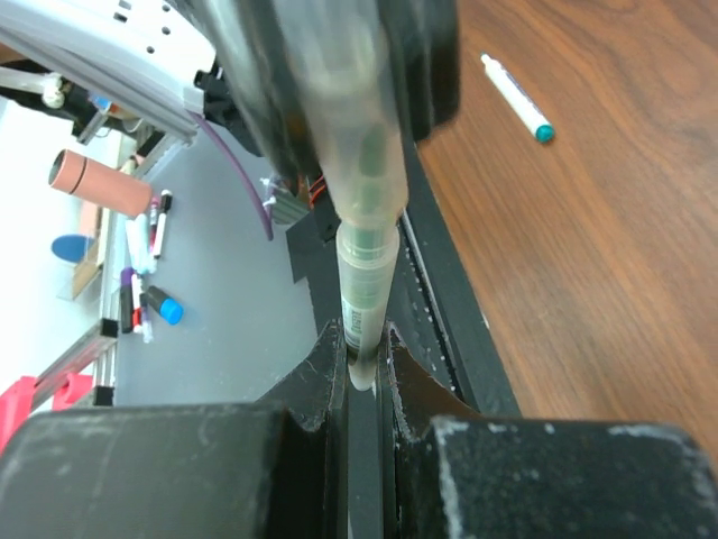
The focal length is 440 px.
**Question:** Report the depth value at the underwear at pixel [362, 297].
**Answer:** I don't see any underwear in this image.

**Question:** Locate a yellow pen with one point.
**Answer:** I can't spot any yellow pen.

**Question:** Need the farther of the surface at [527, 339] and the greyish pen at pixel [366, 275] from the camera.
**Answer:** The surface at [527, 339], I'd say.

